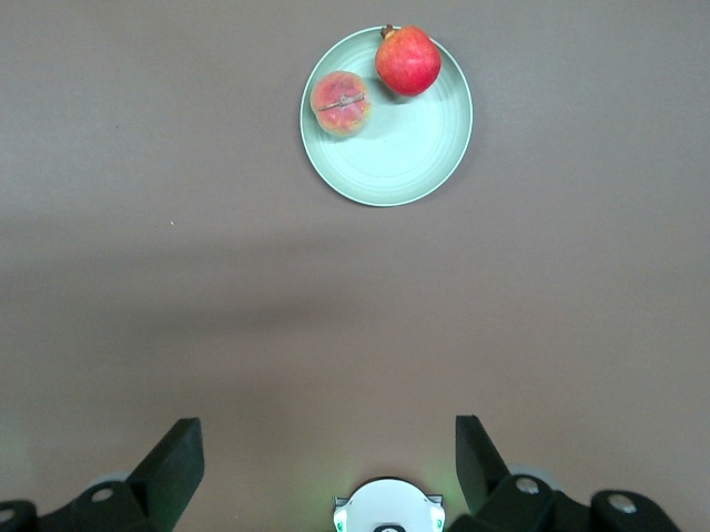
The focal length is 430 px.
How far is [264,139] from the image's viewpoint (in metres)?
0.593

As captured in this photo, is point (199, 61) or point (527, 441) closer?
point (199, 61)

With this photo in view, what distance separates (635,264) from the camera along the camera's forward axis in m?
0.617

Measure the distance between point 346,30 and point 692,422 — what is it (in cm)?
78.9

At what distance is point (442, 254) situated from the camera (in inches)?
24.55

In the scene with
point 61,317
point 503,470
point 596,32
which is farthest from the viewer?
point 61,317

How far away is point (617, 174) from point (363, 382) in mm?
476

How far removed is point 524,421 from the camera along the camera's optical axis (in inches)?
26.97

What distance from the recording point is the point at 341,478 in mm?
723

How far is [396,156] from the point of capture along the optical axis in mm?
589

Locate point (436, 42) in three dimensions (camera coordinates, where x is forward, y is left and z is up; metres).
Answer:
(0.555, -0.102, 0.293)

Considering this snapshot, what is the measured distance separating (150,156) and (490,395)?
0.623 m

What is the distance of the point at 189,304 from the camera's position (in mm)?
656

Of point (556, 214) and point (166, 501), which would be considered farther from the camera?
point (556, 214)

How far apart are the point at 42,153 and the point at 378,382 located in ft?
1.963

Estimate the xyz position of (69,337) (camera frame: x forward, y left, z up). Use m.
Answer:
(0.676, 0.458, -0.111)

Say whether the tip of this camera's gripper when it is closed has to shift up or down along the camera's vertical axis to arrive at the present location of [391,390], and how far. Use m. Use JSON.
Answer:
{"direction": "down", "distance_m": 0.135}

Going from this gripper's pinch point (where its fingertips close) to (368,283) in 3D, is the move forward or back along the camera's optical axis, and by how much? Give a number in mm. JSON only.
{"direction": "forward", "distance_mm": 474}

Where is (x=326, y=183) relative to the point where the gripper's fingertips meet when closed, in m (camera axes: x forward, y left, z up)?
(0.441, 0.033, 0.179)

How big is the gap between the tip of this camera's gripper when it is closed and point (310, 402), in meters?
0.553

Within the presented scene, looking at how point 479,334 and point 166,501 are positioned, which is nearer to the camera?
point 166,501

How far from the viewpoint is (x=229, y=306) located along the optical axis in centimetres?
65.5

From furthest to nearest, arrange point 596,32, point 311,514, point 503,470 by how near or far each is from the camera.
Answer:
point 311,514 → point 596,32 → point 503,470

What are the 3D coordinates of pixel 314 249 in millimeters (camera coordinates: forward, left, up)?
(629, 63, 26)

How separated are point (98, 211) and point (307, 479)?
54.2cm

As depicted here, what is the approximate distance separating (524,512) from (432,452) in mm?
666

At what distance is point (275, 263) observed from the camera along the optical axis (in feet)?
2.085
